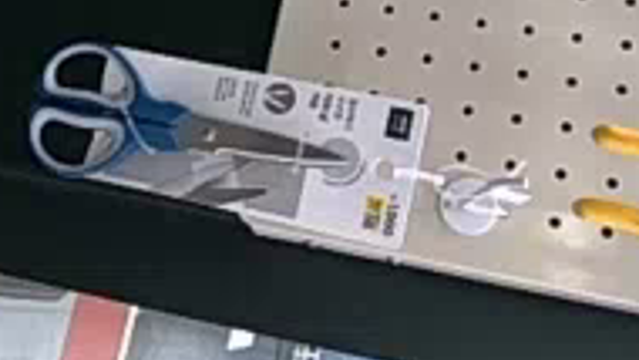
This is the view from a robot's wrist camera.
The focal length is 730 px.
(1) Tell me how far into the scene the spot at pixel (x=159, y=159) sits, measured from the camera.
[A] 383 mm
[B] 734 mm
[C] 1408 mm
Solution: A
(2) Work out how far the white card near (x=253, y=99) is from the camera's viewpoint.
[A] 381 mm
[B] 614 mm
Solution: A
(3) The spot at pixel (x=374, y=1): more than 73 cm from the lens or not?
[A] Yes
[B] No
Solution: B
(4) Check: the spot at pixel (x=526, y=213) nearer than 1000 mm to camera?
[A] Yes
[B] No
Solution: A
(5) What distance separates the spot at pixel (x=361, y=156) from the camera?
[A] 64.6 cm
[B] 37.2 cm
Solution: B
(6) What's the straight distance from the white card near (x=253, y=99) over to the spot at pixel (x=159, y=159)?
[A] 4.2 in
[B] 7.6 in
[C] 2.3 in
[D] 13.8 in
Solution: C
